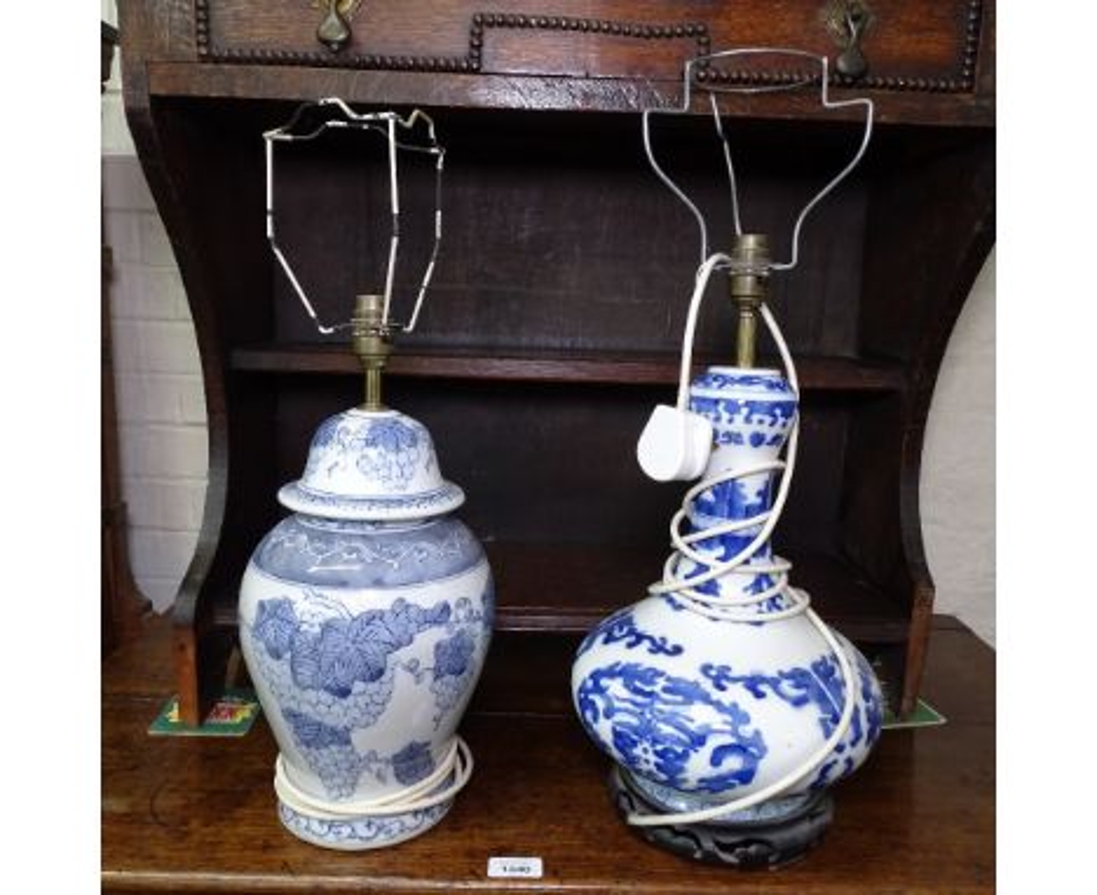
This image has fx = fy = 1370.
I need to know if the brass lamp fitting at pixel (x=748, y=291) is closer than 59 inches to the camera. Yep
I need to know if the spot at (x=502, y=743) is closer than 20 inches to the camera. Nope
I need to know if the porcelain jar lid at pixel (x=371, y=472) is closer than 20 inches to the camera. Nope
